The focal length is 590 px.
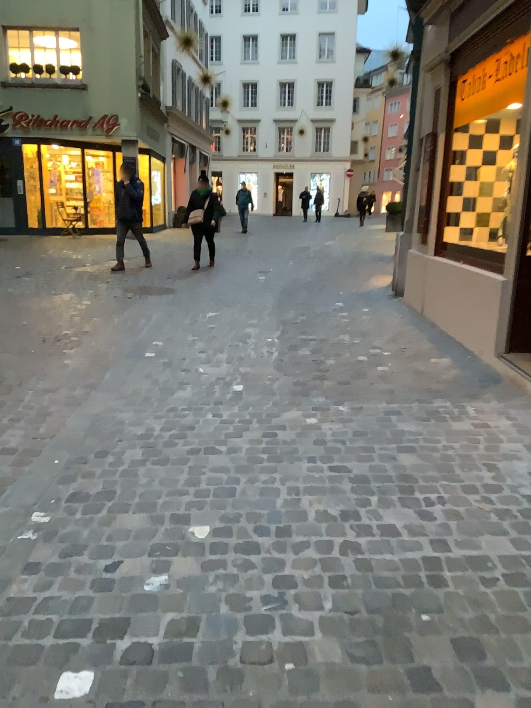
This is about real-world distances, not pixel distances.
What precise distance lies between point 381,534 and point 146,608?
0.91 metres

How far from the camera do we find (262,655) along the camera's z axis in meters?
1.67

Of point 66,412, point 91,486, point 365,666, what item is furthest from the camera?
point 66,412

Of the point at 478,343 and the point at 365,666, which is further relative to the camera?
the point at 478,343

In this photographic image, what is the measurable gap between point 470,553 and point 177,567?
1.05 metres

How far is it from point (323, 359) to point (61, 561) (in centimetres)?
276

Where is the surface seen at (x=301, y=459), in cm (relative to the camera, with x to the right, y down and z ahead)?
(18, 55, 287)

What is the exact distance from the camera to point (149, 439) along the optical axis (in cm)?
311

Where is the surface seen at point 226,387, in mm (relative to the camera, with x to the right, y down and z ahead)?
(-250, 273, 3910)

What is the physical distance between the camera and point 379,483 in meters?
2.62

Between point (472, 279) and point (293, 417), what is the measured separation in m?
2.14

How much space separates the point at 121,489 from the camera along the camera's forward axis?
2.59 metres

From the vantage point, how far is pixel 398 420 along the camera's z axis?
333 cm

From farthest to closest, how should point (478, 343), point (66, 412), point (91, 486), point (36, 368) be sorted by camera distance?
point (478, 343) > point (36, 368) > point (66, 412) > point (91, 486)

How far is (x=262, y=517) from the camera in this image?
2.37 meters

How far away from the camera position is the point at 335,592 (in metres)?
1.92

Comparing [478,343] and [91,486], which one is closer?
[91,486]

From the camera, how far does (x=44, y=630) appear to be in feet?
5.82

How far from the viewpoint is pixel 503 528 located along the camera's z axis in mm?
2264

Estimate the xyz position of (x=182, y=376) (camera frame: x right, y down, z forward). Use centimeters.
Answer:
(-57, 21, 412)

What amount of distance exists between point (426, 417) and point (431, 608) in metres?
1.62

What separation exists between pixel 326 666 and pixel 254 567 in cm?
48

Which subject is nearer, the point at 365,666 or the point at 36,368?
the point at 365,666
